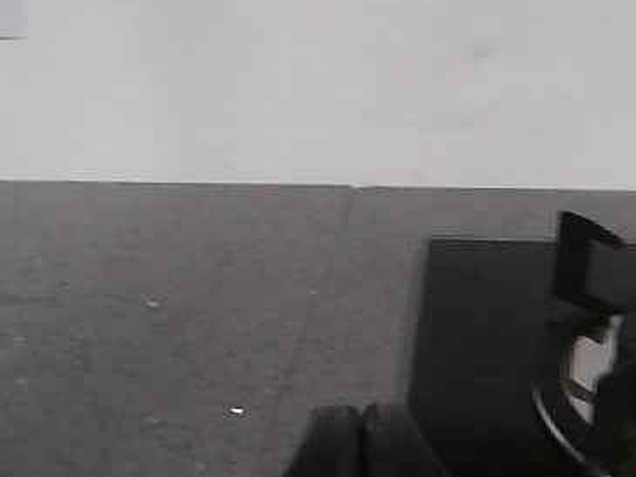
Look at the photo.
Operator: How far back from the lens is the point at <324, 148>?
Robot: The camera is 0.649m from the point at <324, 148>.
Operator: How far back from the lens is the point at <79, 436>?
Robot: The camera is 0.396m from the point at <79, 436>.
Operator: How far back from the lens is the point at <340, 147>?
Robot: The camera is 0.647m from the point at <340, 147>.
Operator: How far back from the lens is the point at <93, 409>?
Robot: The camera is 0.414m from the point at <93, 409>.
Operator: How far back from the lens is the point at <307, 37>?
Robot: The camera is 0.617m from the point at <307, 37>.
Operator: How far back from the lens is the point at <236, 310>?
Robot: The camera is 0.496m from the point at <236, 310>.
